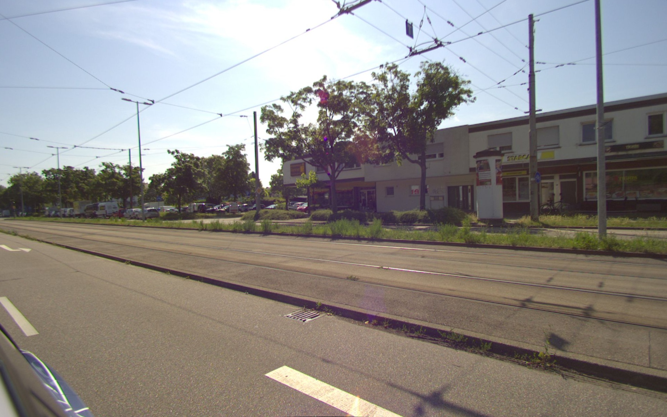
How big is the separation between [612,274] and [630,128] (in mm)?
20578

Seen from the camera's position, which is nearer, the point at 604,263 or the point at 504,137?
the point at 604,263

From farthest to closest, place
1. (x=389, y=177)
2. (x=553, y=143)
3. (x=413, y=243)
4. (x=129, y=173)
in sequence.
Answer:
(x=129, y=173) → (x=389, y=177) → (x=553, y=143) → (x=413, y=243)

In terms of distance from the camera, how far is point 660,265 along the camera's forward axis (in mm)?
7050

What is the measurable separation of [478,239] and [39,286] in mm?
10979

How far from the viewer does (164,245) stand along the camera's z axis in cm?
1430

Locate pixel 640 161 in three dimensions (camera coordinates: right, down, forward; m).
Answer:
(20.01, -2.86, 22.25)

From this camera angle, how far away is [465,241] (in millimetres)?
10685

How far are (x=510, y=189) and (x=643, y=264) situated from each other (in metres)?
28.6

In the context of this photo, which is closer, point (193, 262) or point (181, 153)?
point (193, 262)

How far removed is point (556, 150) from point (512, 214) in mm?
4969

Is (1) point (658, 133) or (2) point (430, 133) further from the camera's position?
(2) point (430, 133)

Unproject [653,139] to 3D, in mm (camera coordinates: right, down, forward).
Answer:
(19109, -3888, 20339)

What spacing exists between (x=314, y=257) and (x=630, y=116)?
2293 centimetres

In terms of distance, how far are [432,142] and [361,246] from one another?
1762cm

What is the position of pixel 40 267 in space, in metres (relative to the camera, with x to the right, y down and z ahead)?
(-8.24, 1.66, 9.93)

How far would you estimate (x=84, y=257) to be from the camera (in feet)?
38.9

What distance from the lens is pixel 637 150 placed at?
20796 mm

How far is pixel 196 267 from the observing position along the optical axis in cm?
876

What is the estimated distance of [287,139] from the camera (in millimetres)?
25973

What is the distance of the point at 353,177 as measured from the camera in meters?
34.9

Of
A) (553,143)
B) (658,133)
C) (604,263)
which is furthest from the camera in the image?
(553,143)

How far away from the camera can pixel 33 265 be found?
1017cm
